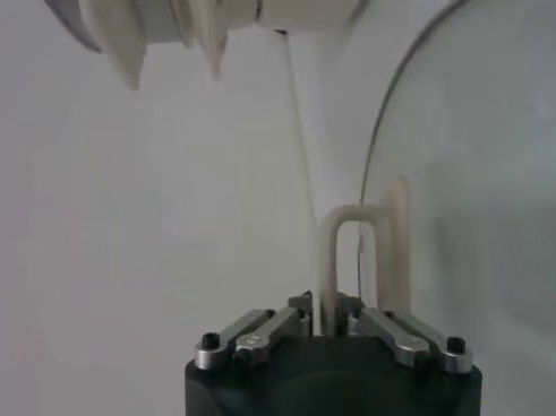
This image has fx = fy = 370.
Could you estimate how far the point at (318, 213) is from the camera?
56.9 cm.

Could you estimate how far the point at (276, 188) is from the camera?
60.5 cm.

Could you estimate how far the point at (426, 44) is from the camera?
22.5 cm.

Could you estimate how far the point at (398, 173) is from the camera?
28.8 cm.

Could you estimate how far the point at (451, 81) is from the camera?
20.7 cm.

